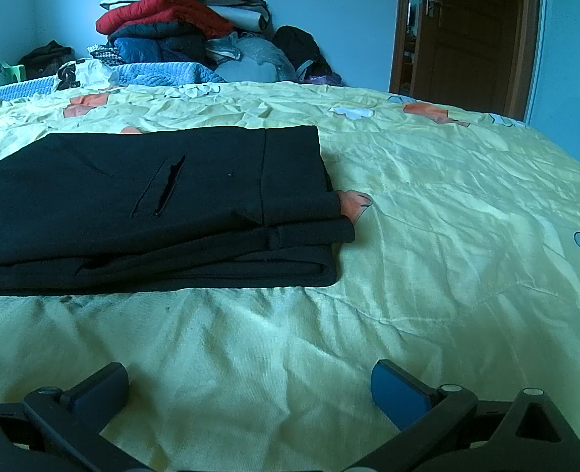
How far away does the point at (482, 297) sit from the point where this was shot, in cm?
About 19.3 cm
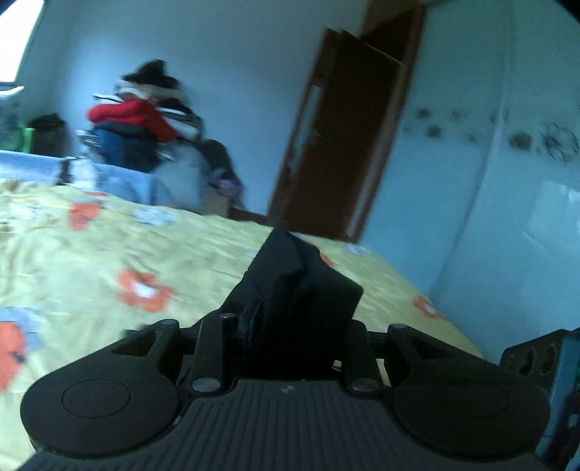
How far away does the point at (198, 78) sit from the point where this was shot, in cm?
About 203.6 cm
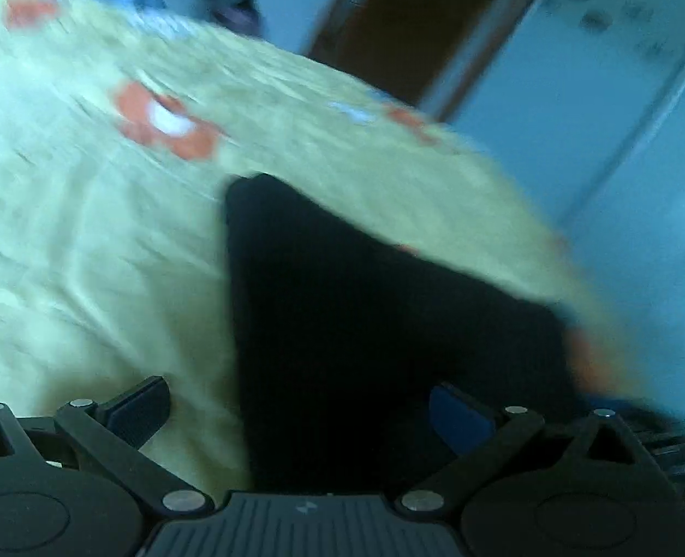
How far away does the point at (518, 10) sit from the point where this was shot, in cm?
About 122.9 cm
